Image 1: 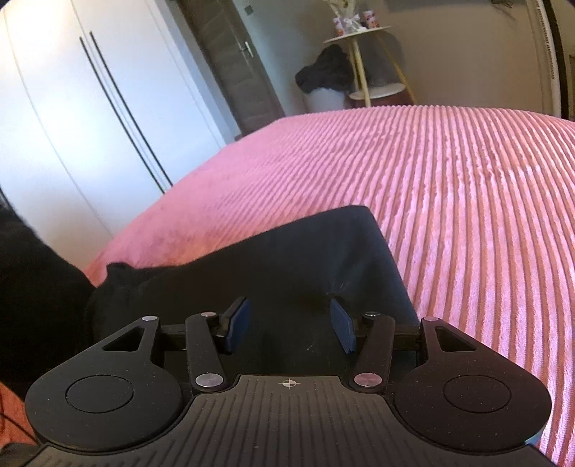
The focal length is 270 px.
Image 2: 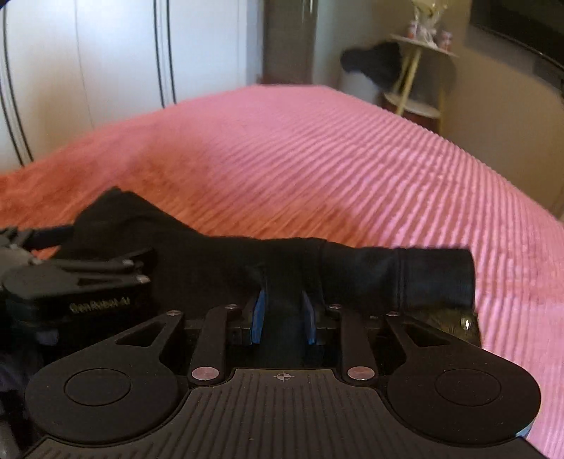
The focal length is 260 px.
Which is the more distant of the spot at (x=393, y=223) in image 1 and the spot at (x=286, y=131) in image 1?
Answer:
spot at (x=286, y=131) in image 1
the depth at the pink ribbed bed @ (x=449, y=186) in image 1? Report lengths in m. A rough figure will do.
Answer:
0.25
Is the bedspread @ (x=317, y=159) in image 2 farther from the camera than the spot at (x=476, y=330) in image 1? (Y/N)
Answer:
Y
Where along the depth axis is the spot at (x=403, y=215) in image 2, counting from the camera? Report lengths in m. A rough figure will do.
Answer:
0.27
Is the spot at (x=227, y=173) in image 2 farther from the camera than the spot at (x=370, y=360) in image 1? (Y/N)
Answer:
Y
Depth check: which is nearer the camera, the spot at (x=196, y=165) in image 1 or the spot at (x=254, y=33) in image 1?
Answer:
spot at (x=196, y=165) in image 1
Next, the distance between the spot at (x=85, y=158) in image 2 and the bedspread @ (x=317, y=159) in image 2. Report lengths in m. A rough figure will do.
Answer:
0.41
